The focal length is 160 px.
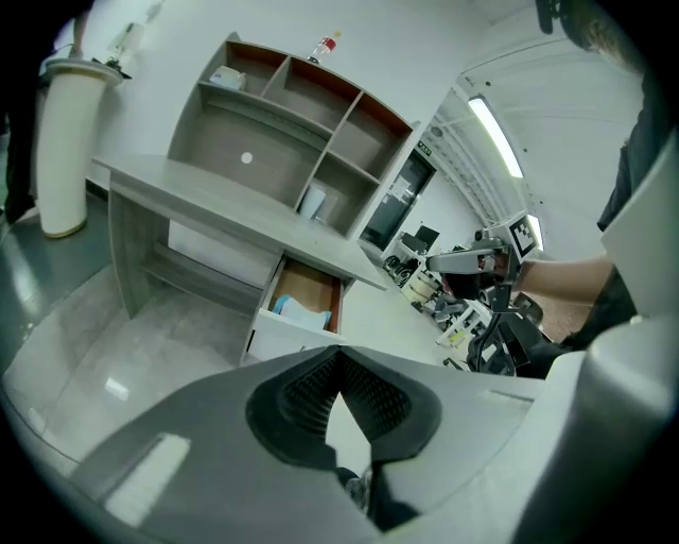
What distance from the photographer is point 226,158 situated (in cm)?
55.1

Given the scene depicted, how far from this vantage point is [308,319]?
38.4 centimetres

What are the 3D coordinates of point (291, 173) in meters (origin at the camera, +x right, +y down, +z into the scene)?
(-0.219, -0.426, 0.643)

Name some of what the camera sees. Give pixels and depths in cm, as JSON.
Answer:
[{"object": "drawer", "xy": [278, 335], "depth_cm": 33.2}]

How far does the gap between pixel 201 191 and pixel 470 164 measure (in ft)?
12.730

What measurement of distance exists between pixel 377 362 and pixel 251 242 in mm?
391

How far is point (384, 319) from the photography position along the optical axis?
1.889m

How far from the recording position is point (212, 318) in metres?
0.755

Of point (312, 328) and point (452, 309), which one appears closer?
point (312, 328)

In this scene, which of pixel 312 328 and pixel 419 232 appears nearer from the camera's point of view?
pixel 312 328

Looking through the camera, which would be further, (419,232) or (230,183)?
(419,232)

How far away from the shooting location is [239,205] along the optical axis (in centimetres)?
37.7

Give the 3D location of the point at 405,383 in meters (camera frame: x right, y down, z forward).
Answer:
(0.027, 0.047, 0.055)

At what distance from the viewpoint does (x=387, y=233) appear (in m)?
3.845

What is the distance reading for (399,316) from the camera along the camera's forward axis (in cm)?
215.9

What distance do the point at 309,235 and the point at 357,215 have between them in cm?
33.1

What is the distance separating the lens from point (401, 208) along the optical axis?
360.2 centimetres

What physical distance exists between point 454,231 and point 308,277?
16.172 feet
